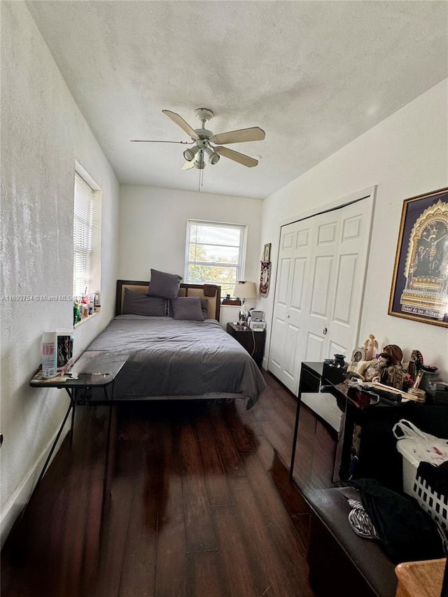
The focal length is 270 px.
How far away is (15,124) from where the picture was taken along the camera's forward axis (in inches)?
49.6

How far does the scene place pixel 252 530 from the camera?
146 cm

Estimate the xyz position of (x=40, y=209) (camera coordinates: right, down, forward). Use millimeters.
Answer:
(-1051, -511, 1566)

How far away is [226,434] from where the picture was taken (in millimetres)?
2307

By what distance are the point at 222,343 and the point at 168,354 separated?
605 millimetres

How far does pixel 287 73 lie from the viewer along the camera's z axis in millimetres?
1622

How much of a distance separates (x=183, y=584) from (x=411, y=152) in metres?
2.66

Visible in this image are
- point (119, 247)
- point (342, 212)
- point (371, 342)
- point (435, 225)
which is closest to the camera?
point (435, 225)

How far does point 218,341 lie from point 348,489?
180 centimetres

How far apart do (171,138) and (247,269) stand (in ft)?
8.19

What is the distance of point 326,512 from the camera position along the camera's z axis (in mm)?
1150

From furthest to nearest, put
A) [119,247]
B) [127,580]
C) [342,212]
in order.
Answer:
[119,247] → [342,212] → [127,580]

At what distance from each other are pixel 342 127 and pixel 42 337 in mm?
2598

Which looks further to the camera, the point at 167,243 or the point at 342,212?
the point at 167,243

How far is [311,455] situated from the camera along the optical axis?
2102 mm

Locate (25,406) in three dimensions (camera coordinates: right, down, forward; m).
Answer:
(-1.09, 0.59, 1.49)

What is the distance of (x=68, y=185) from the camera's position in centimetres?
197

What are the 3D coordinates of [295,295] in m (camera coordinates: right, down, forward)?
(0.86, -0.03, 3.30)

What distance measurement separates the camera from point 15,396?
54.7 inches

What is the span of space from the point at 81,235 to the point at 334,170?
254cm

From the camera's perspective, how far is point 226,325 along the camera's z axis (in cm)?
461

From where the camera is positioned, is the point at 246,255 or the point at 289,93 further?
the point at 246,255

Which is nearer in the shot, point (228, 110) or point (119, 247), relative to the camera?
point (228, 110)
